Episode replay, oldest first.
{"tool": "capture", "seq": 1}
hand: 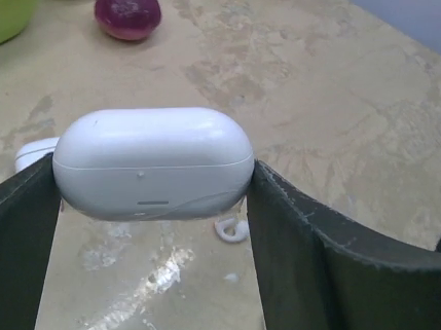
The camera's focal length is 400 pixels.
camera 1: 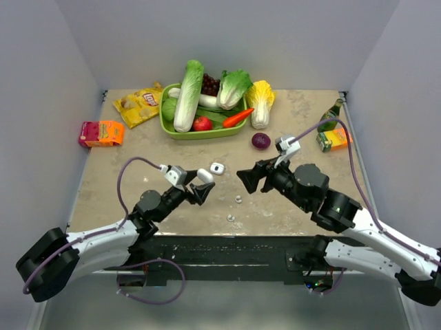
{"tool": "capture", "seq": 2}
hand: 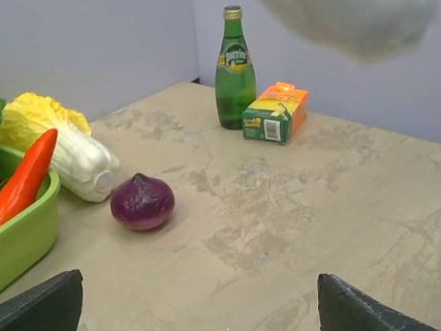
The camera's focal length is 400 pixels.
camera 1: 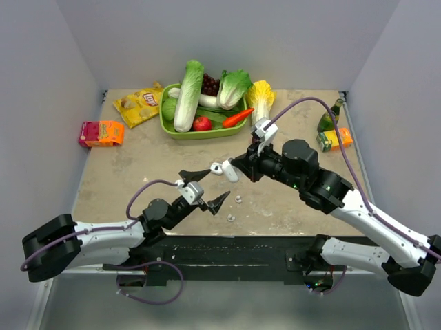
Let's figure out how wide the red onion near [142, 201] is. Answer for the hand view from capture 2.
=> 7.1 cm
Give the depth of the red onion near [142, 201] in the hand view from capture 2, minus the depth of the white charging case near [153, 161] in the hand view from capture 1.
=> 33.6 cm
